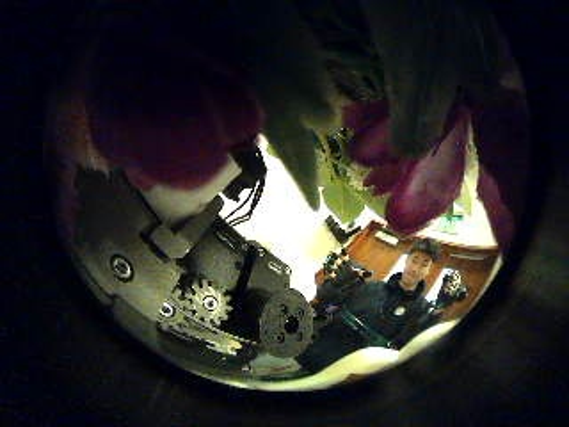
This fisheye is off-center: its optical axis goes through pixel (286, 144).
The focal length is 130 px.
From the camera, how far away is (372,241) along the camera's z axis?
43.66 inches
